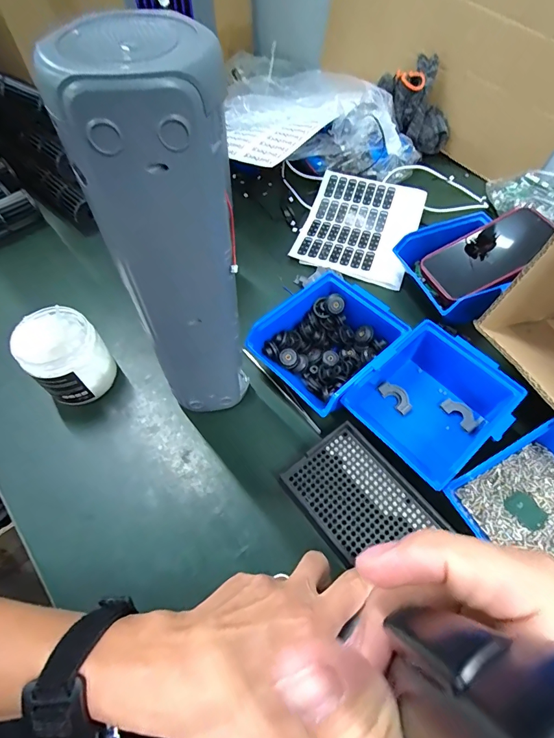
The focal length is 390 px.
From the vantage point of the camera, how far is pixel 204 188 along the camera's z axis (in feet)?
0.703

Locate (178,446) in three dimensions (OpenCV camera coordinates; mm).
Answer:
(-102, 80, 401)

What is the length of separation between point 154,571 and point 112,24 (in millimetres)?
382

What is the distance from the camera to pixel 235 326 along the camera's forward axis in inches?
13.47

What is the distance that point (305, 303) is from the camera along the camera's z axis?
1.437 feet

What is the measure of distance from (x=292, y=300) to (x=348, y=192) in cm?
28.7

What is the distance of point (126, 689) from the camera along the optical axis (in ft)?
0.679

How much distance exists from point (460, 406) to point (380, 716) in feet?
1.196

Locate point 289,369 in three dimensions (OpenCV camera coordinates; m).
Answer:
(0.013, 0.000, 0.435)

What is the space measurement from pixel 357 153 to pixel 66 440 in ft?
1.899

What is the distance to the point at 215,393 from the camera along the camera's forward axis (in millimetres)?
387

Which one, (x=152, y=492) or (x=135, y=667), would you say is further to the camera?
(x=152, y=492)

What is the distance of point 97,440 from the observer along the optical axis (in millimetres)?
403

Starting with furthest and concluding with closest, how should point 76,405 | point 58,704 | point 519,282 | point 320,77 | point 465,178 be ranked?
point 320,77
point 465,178
point 76,405
point 519,282
point 58,704

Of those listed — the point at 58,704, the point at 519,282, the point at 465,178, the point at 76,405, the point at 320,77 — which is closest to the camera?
the point at 58,704

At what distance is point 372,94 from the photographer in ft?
1.782

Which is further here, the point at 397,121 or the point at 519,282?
the point at 397,121

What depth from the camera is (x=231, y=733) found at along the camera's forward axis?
20.5 cm

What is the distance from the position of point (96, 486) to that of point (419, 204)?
568 mm

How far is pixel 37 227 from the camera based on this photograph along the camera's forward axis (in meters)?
0.576

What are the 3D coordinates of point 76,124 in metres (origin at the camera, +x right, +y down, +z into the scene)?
(-0.087, -0.107, 0.166)

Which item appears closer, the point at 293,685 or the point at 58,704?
the point at 293,685

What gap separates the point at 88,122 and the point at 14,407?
383 mm
